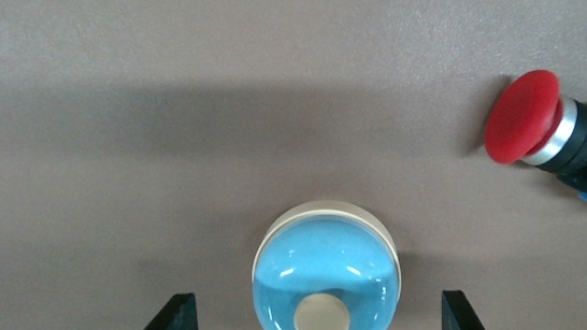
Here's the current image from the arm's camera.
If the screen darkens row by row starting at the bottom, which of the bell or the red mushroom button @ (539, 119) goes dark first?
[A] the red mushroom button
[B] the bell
B
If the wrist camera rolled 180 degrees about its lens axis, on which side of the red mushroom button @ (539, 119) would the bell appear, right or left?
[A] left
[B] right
B
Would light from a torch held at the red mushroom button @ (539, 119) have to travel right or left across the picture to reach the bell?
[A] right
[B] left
B
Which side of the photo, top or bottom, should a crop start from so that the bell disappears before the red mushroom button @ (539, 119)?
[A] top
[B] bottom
B
